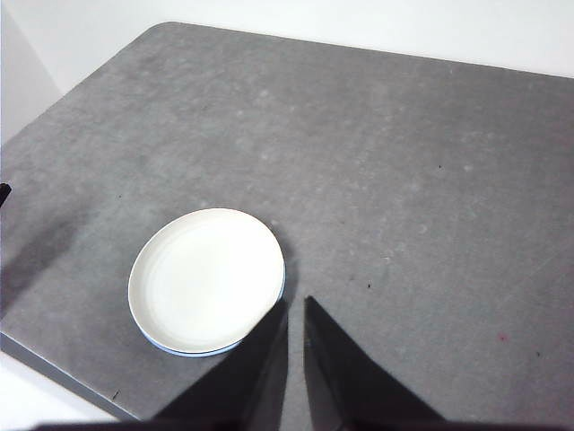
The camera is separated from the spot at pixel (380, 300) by 0.505 m.
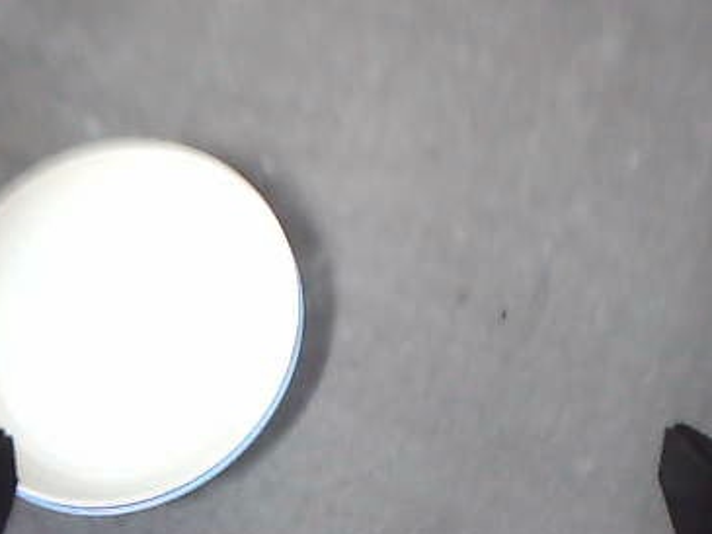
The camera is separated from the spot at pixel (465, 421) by 0.457 m.
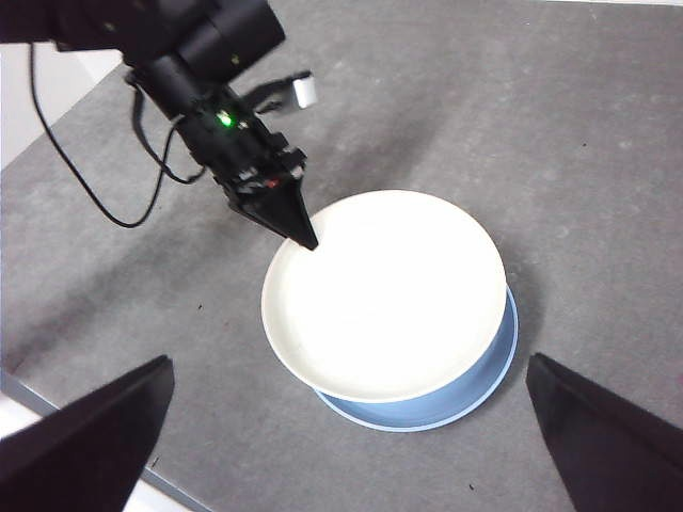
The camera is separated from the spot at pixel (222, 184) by 0.385 m.
